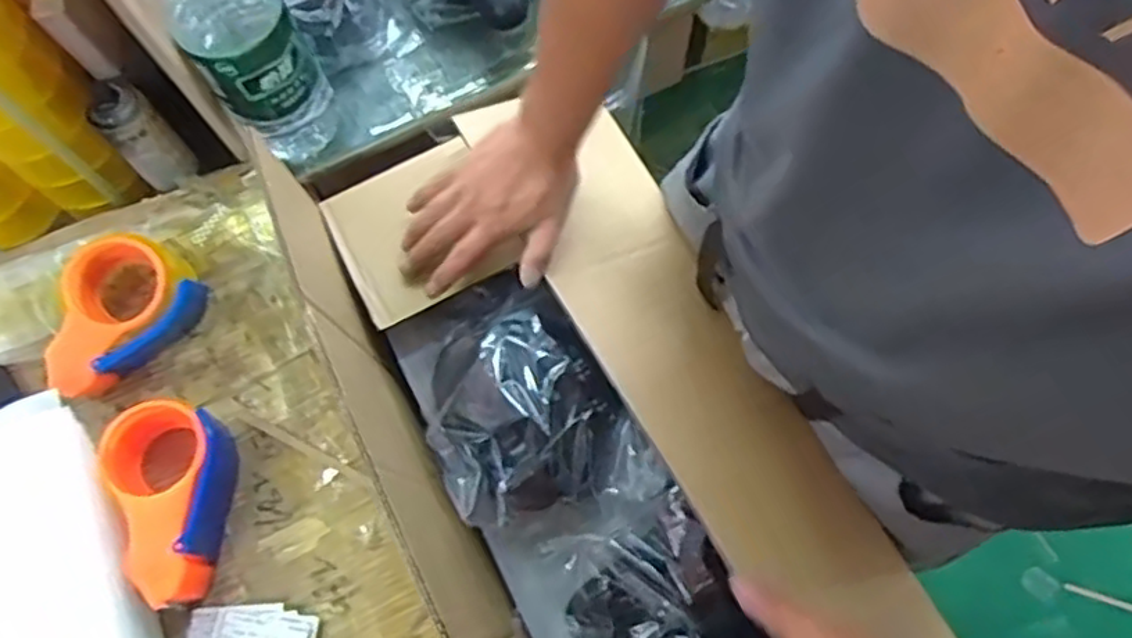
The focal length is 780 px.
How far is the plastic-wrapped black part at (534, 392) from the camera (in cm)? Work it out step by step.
Opposite edges: (514, 284), (652, 498)
Real size ≈ 22.5 cm
Size in pixels = sqrt((652 - 514)^2 + (498 - 284)^2) = 255 px
Depth = focal length * real size / size in pixels = 780 * 22.5 / 255 = 68.8 cm
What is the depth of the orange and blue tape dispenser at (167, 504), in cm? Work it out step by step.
Opposite edges: (165, 399), (165, 609)
Real size ≈ 16.4 cm
Size in pixels = 609 - 399 = 210 px
Depth = focal length * real size / size in pixels = 780 * 16.4 / 210 = 60.9 cm
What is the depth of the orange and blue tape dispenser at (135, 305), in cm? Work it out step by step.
Opposite edges: (60, 294), (208, 294)
Real size ≈ 12.6 cm
Size in pixels = 208 - 60 = 148 px
Depth = focal length * real size / size in pixels = 780 * 12.6 / 148 = 66.4 cm
